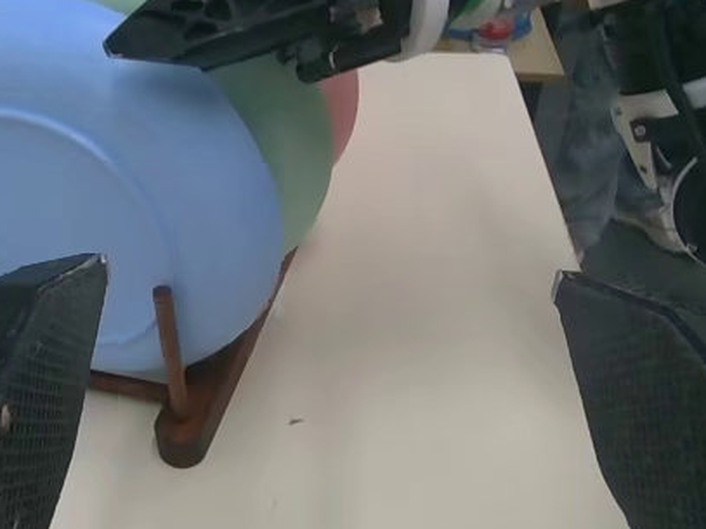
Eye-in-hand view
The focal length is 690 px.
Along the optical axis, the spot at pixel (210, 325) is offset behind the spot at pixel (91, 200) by 41 mm.
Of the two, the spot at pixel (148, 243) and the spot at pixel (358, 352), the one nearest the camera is the spot at pixel (148, 243).
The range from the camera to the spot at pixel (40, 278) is 81 mm.
